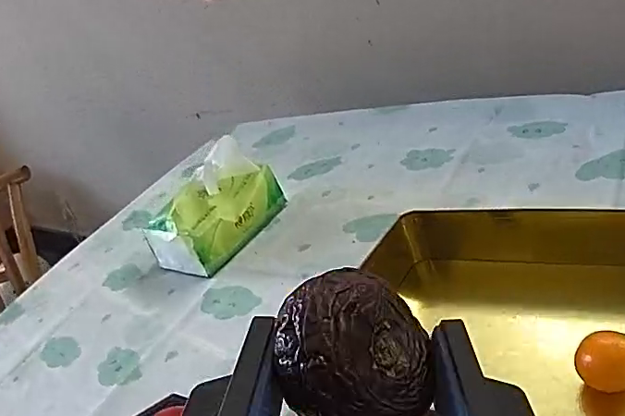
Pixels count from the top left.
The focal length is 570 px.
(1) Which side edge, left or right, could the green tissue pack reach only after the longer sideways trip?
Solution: right
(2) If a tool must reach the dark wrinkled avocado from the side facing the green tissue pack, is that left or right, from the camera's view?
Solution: left
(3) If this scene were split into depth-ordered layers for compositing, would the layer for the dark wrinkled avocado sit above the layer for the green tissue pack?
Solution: yes
